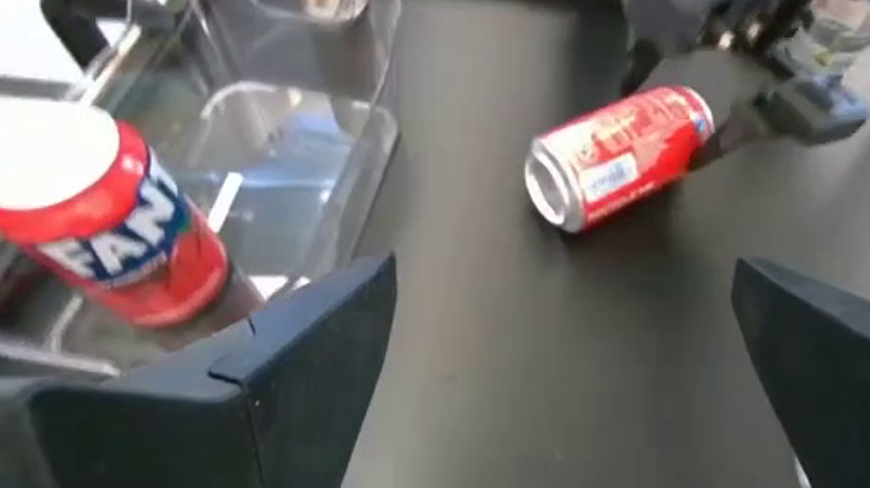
Say how far the tool tip is from the red soda can seen at (96, 214). A rough figure will do. Say it as you would aloud.
twenty-two centimetres
